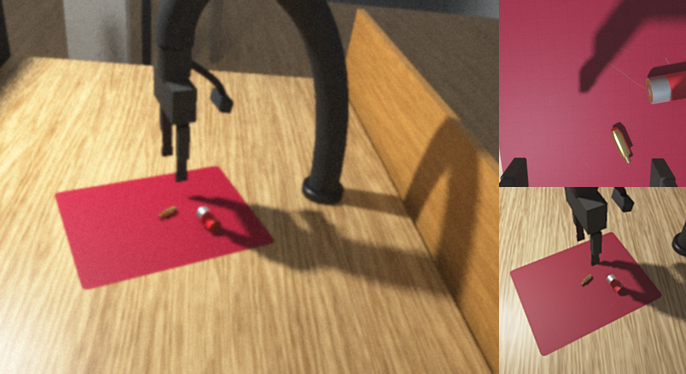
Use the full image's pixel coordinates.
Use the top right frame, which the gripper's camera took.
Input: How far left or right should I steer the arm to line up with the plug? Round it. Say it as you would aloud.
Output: Three centimetres right.
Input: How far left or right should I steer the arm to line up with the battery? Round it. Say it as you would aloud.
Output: Eight centimetres right.
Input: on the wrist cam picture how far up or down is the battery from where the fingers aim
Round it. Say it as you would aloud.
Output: Five centimetres up.
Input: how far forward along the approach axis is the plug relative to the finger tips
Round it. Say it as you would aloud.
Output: Seven centimetres.
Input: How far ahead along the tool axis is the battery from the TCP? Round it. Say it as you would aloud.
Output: Six centimetres.
